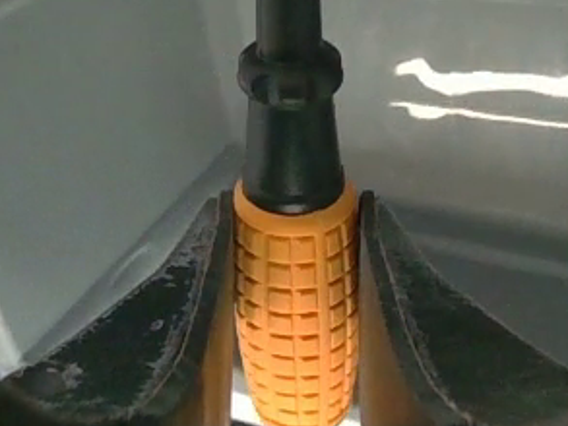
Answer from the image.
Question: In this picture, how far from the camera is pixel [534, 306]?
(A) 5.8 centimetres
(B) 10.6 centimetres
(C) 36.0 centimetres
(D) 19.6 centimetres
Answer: (C) 36.0 centimetres

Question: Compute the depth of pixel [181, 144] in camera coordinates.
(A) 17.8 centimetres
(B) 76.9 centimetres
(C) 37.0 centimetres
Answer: (C) 37.0 centimetres

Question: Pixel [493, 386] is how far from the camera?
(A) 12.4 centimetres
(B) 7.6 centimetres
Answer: (B) 7.6 centimetres

